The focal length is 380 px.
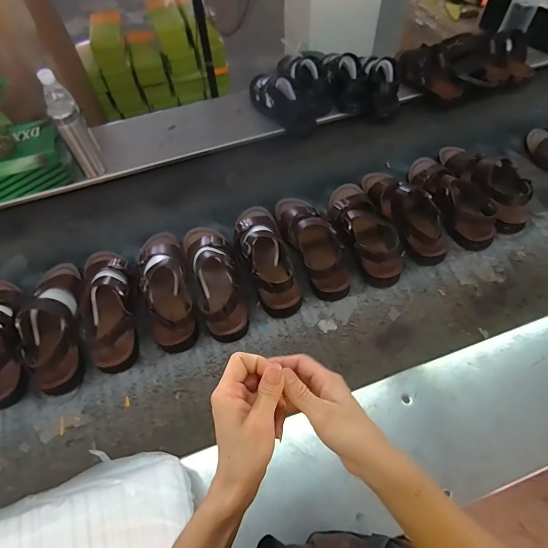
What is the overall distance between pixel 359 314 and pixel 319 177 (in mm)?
406

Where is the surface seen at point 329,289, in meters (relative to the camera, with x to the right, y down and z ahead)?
(0.120, 0.034, 0.799)

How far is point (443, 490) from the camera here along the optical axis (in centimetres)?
57.8

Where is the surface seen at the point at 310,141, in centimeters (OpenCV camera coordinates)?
(10.3, -36.8, 106.2)

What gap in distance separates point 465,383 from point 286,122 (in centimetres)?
82.0

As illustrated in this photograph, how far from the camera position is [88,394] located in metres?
0.720

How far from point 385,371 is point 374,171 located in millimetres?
531

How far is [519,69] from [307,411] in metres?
1.303

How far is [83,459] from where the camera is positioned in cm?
66.5

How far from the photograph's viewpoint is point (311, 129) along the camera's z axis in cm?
107.5

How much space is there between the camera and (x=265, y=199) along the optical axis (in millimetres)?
992

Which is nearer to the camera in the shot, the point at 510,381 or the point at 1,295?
the point at 510,381

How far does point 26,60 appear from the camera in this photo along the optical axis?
3.825 ft

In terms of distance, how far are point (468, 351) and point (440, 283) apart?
0.548 feet

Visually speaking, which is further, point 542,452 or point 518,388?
point 518,388

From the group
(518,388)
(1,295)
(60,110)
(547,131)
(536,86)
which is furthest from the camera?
(536,86)

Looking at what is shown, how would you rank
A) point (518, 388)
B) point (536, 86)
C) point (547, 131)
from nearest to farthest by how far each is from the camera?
1. point (518, 388)
2. point (547, 131)
3. point (536, 86)

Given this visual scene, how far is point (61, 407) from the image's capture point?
711 mm

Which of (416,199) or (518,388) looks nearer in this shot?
(518,388)

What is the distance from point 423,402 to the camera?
0.654 meters

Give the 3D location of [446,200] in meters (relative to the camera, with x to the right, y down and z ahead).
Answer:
(0.394, -0.166, 0.859)

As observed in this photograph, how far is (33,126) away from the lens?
3.102ft

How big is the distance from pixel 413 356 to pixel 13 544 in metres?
0.686
